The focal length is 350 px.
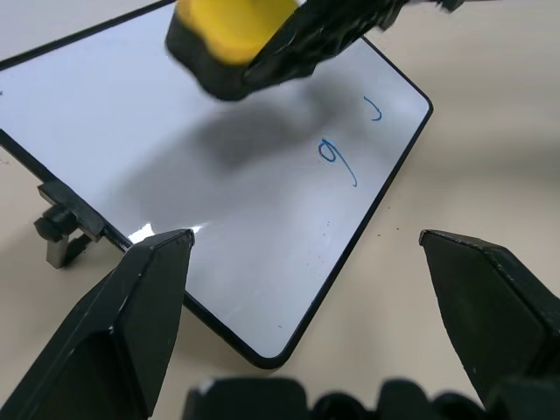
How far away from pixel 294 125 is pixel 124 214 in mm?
115

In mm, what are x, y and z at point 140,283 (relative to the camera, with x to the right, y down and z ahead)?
(-27, 14, 67)

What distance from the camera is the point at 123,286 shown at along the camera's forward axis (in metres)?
0.065

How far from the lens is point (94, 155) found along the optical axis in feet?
0.527

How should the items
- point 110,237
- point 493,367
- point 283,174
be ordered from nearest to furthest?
1. point 493,367
2. point 110,237
3. point 283,174

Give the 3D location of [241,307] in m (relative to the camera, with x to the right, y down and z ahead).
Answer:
(-0.017, 0.043, 0.155)

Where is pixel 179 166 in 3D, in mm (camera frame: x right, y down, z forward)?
(-50, -23, 174)

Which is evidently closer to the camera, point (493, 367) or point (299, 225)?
point (493, 367)

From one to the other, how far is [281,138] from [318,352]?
0.121 metres

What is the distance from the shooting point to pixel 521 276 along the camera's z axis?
0.068 meters

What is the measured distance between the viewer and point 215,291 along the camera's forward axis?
0.154 meters

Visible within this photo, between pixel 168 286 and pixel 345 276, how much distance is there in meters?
0.125

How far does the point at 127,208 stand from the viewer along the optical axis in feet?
0.509

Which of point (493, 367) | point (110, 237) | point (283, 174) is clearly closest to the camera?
point (493, 367)

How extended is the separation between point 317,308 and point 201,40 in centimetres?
12.7

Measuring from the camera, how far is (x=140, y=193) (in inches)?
6.31

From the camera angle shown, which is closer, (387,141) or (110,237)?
(110,237)

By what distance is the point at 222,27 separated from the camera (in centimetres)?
12.3

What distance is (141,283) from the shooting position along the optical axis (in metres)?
0.067

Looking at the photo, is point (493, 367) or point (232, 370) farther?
point (232, 370)

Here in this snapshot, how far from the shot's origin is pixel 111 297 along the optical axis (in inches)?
2.49

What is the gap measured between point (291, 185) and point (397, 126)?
109 mm

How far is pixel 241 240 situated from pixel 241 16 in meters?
0.097
